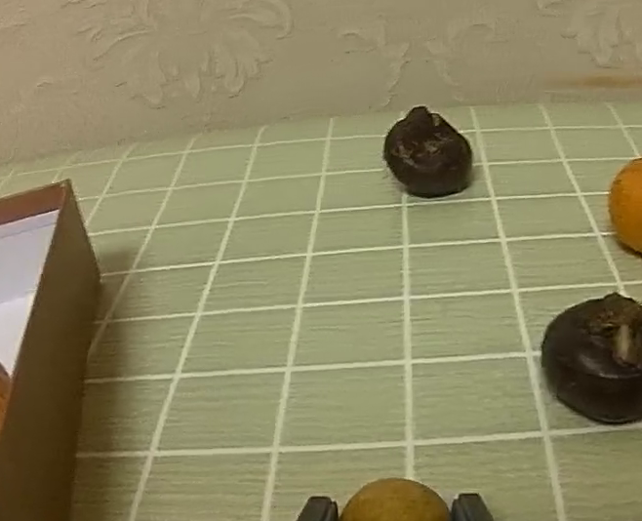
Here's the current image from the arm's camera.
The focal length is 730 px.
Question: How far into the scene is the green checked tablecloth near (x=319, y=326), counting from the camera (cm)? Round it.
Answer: 25 cm

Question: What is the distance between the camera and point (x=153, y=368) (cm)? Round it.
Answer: 24 cm

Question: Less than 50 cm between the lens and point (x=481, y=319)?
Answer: yes

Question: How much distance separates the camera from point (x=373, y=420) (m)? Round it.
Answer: 0.20 m

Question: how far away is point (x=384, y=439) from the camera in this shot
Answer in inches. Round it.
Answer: 8 in

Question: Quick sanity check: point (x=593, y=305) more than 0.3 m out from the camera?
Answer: no

